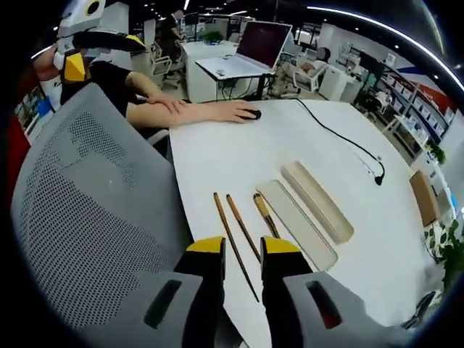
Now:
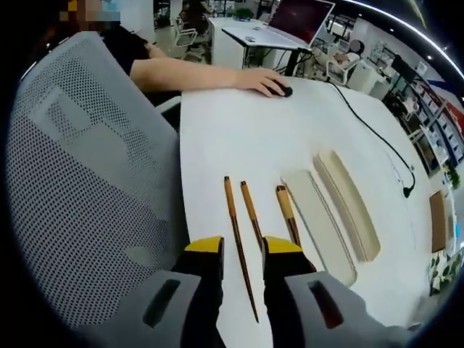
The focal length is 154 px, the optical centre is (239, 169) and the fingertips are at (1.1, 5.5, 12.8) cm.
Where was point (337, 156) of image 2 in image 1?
[301, 165]
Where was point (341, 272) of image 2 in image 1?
[321, 256]
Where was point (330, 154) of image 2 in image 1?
[295, 164]
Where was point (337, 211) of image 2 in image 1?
[306, 206]
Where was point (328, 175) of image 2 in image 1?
[294, 180]
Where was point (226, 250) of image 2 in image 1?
[227, 249]
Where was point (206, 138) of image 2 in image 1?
[195, 165]
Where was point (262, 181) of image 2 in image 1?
[242, 192]
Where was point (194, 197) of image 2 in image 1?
[193, 210]
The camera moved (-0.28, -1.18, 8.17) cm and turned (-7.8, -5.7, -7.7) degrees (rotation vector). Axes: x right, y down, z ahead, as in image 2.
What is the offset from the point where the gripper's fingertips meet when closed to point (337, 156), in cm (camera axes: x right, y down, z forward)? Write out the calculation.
Match in image 1: (301, 165)
Lens distortion: too large to triangulate
Estimated depth ≈ 26.0 cm
Right of the camera ≈ 19.3 cm
Down from the camera ≈ -2.5 cm
Offset = (right, down, depth) − fingertips = (19.3, -2.5, 26.0) − (1.1, 5.5, 12.8) = (18.2, -8.0, 13.2) cm
If I closed now, would that point be between the fingertips? no
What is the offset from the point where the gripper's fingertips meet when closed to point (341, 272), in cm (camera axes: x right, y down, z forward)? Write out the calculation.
Match in image 1: (321, 256)
Lens distortion: too large to triangulate
Estimated depth ≈ 16.9 cm
Right of the camera ≈ 17.0 cm
Down from the camera ≈ 17.1 cm
Offset = (right, down, depth) − fingertips = (17.0, 17.1, 16.9) − (1.1, 5.5, 12.8) = (15.9, 11.6, 4.1) cm
If I closed now, would that point be between the fingertips? no
